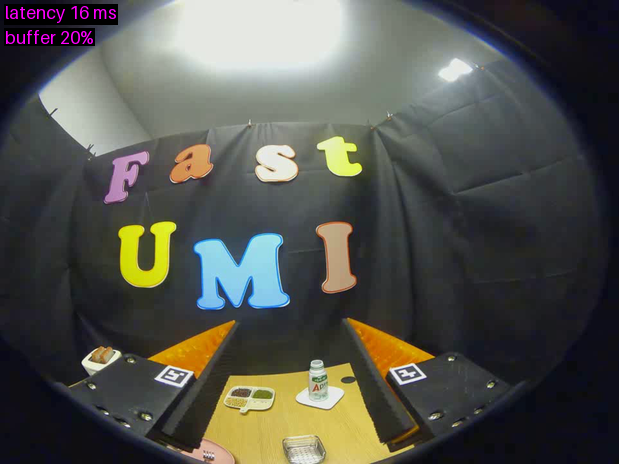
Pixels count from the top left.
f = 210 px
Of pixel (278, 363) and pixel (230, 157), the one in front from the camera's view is pixel (278, 363).
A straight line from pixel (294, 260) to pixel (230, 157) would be 577 mm long.
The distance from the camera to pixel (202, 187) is 781 mm.
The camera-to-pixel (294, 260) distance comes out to 791 mm.
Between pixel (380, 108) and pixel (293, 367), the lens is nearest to pixel (293, 367).
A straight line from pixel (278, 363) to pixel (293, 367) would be 68 mm long.
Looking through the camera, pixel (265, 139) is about 886 mm away.
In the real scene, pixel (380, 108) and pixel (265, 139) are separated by 1328 mm, point to point.
